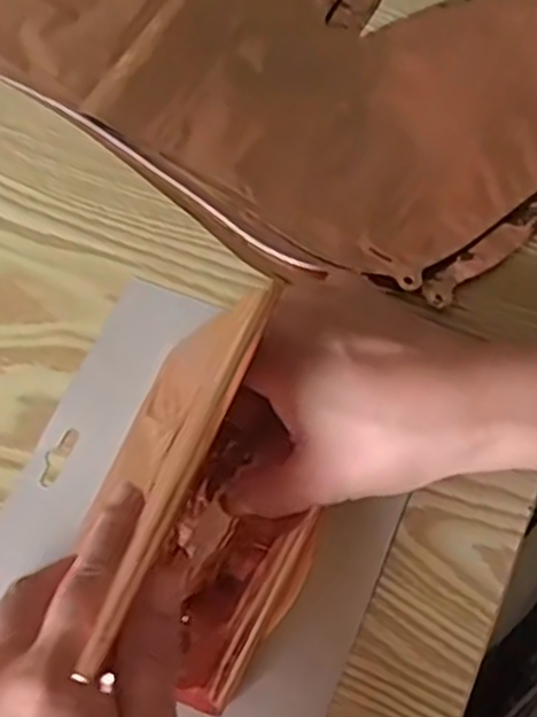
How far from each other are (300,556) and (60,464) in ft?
0.38

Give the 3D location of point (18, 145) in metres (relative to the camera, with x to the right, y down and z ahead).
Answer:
(-0.130, -0.111, 0.460)

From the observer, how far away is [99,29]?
483 millimetres

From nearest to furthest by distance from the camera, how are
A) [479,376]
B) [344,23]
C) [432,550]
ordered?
[479,376]
[432,550]
[344,23]

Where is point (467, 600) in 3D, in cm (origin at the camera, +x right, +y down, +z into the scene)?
(8.4, 10.3, 33.1)

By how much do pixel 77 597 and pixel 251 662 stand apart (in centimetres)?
10.3

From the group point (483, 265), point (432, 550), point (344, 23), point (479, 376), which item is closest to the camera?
point (479, 376)

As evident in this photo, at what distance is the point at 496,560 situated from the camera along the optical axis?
1.105 ft

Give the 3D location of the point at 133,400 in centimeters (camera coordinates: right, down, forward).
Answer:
(-6.0, 2.1, 38.2)

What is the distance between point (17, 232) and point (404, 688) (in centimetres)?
29.2

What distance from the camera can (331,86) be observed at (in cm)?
46.3

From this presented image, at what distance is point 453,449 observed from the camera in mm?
291

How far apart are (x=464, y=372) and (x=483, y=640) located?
116 millimetres

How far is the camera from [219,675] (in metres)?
0.32

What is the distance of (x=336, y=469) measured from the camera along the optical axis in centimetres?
30.5

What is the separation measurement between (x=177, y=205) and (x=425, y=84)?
0.15 metres

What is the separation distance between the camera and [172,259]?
0.42 m

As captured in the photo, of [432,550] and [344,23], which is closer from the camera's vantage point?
[432,550]

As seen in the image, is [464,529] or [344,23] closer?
[464,529]

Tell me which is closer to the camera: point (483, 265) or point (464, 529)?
point (464, 529)

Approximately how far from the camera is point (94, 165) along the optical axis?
1.478 ft

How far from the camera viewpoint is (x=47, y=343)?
404mm

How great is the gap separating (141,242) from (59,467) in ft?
0.40
